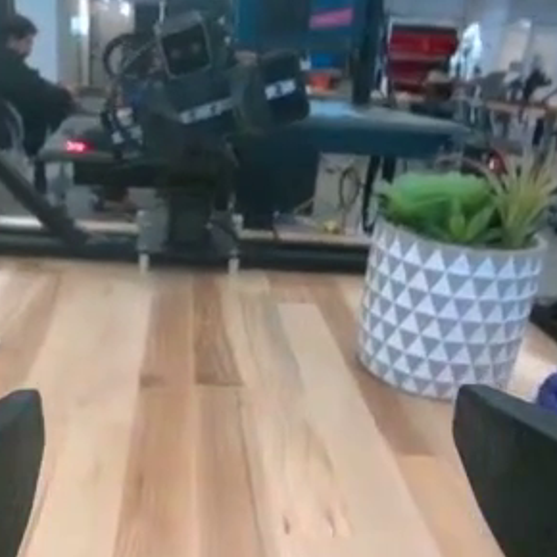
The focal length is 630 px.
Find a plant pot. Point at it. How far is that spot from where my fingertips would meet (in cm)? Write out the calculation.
Where the fingertips would meet: pixel (253, 411), depth ~ 10.9 cm
Plant pot: pixel (448, 298), depth ~ 45.7 cm
Ahead = object depth - fingertip depth = 45.7 - 10.9 = 34.8 cm
Right of the fingertips ~ 17.7 cm
Down from the fingertips ~ -2.3 cm
Straight-line distance = sqrt(ahead**2 + right**2 + down**2) = sqrt(34.8**2 + 17.7**2 + (-2.3)**2) = 39.1 cm
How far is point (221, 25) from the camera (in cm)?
57.8
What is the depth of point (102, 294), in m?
0.659
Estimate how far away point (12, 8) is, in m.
3.602
